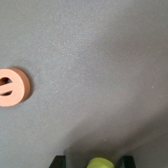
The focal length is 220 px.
the orange letter near (11,86) further from lens than pixel (131,0)
Yes or no? -> yes
How far is pixel (56,57) from me, looking through this camera? -> about 15.3 centimeters
Find the depth of pixel (144,34). -> about 13.5 centimeters
How far off is pixel (58,108) from whoever took this picture? -> about 15.9 centimeters
What's the distance from my viewpoint to pixel (147,154)? -> about 14.8 centimeters
Would pixel (106,10) be farther from the viewpoint than pixel (7,128)? Yes or no? -> no
